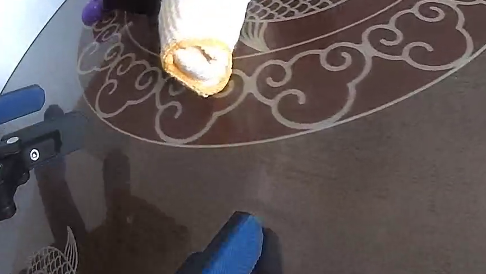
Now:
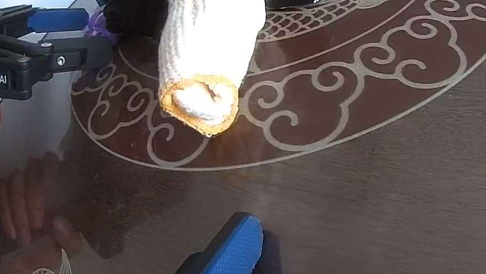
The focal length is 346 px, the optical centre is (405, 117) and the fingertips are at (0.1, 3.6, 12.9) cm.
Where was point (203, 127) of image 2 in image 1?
[201, 87]
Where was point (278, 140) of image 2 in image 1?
[285, 118]
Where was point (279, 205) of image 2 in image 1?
[285, 183]
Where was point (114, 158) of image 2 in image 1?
[121, 136]
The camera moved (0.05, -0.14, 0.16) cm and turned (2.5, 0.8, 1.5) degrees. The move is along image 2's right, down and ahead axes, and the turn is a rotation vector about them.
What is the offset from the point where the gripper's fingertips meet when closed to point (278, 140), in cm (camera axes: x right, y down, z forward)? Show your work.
Match in image 1: (285, 118)
Lens distortion: small
With the camera's turn undone = (285, 118) rotated by (-2.5, -0.8, -1.5) degrees = (280, 136)
Disparity in y = 136 − 140 = -4 px, too small to triangulate
Depth by eye ≈ 13.5 cm
Right of the camera ≈ -5.2 cm
Down from the camera ≈ 1.0 cm
Offset = (right, down, depth) − fingertips = (-5.2, 1.0, 13.5) − (0.1, 3.6, 12.9) = (-5.3, -2.6, 0.6) cm
Would the fingertips close on that exact spot? no
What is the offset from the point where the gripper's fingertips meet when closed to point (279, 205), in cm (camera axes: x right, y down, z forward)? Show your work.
Match in image 1: (285, 183)
Lens distortion: too large to triangulate
Depth by eye ≈ 11.9 cm
Right of the camera ≈ -4.6 cm
Down from the camera ≈ 3.2 cm
Offset = (right, down, depth) − fingertips = (-4.6, 3.2, 11.9) − (0.1, 3.6, 12.9) = (-4.7, -0.4, -1.0) cm
Would the fingertips close on that exact spot? maybe
